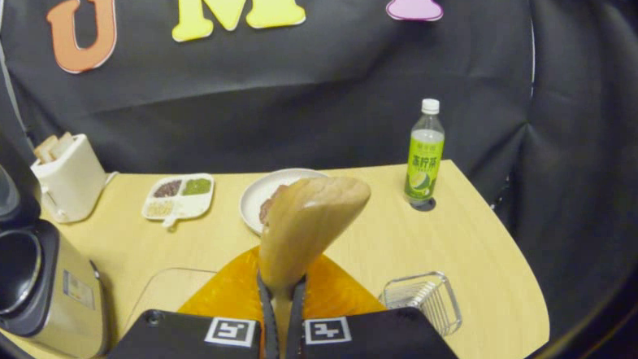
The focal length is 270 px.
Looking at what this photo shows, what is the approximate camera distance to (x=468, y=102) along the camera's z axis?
68.8cm

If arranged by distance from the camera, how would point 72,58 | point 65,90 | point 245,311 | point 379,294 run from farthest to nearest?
point 65,90, point 72,58, point 379,294, point 245,311

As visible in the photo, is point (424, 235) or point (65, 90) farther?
point (65, 90)

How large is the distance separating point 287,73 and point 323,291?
2.058 feet

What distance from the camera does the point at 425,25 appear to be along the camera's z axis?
556mm

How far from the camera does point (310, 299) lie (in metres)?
0.095

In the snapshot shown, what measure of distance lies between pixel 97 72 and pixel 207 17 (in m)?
0.389

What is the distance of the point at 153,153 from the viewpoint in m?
0.685

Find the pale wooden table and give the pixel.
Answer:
(487,269)

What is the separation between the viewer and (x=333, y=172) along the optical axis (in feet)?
2.005

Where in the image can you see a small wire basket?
(426, 298)

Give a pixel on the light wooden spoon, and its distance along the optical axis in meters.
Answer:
(308, 221), 0.089 meters

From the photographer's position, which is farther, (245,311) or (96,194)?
(96,194)

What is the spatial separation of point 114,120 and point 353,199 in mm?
828

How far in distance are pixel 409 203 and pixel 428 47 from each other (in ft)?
1.575

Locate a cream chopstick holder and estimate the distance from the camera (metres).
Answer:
(72, 176), 0.394 metres

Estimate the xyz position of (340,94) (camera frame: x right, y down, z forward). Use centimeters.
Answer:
(6.3, -24.9, 65.7)

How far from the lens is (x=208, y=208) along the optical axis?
0.507m

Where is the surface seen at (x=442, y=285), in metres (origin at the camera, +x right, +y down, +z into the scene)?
(0.192, 0.186, 0.335)

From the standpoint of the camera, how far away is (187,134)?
66.7cm

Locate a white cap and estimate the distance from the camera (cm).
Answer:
(431, 107), 40.5 cm

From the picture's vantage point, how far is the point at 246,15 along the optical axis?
0.521m
